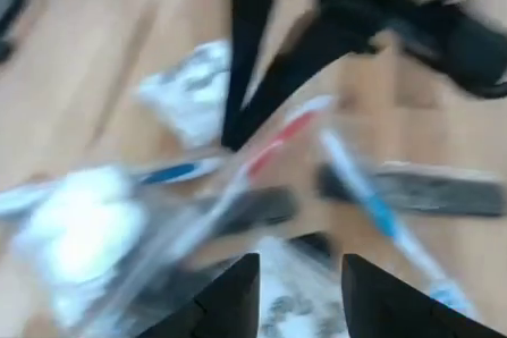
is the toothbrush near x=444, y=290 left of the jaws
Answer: No.
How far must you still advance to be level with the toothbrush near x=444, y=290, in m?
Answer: 0.088
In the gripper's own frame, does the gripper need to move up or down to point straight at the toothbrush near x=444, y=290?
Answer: down
